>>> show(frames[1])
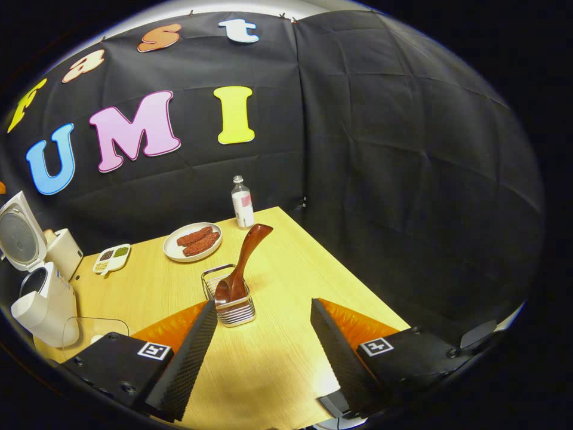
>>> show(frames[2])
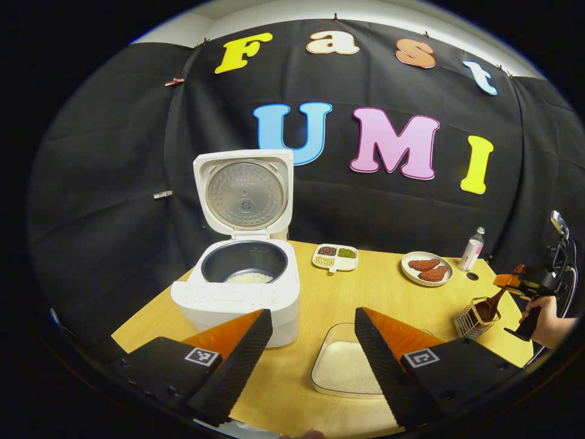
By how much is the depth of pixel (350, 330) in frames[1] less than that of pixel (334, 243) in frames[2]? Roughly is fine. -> 30 inches.
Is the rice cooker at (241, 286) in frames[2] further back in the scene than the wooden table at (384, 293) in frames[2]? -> No.
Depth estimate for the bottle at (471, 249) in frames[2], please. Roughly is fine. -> 19 inches.
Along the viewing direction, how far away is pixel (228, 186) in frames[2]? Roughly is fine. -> 18 inches.
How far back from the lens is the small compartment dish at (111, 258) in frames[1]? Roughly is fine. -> 17 inches.
